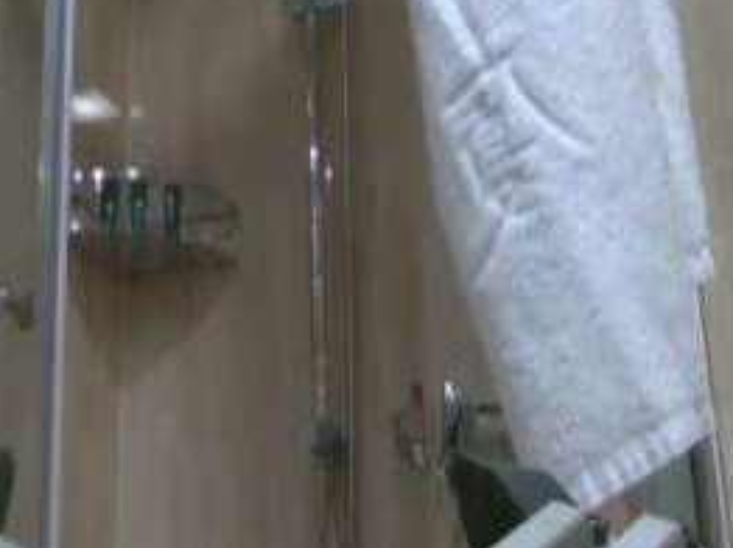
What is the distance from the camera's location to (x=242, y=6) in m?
1.59

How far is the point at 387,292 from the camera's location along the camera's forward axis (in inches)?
56.76

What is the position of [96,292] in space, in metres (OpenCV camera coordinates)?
(-0.467, 0.025, 1.524)

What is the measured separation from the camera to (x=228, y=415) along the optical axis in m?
1.49

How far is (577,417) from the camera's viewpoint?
0.54 metres

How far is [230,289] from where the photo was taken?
5.015 feet

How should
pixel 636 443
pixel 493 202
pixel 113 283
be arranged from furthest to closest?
pixel 113 283 > pixel 493 202 > pixel 636 443

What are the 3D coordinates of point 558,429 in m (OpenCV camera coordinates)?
(0.102, 0.064, 0.547)

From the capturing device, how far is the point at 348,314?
1.45 metres

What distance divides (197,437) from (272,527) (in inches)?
6.92

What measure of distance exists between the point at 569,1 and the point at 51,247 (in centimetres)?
36.6

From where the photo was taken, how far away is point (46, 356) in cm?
61.0

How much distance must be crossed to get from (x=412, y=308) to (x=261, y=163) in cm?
32.2

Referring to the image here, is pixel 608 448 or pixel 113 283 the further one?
pixel 113 283

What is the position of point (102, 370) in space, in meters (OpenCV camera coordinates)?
(-0.459, 0.126, 1.536)

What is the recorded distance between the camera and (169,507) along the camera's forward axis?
1500 mm

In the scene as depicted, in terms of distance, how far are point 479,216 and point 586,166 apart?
0.222 feet

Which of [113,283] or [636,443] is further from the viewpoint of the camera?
[113,283]

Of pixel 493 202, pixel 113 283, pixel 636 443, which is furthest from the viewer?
pixel 113 283

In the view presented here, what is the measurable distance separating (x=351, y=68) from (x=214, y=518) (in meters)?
0.59

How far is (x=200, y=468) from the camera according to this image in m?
1.49

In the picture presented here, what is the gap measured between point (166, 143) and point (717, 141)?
87.2cm
